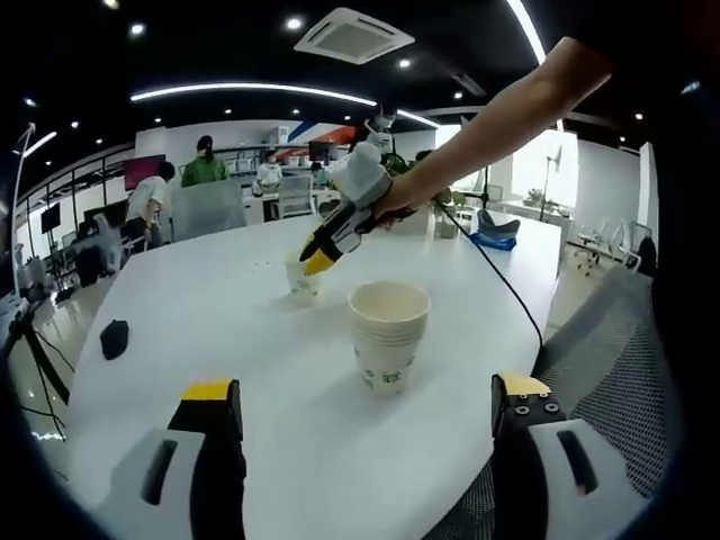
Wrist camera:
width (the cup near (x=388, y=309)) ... 6.0cm
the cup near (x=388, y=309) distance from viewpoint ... 23.8cm
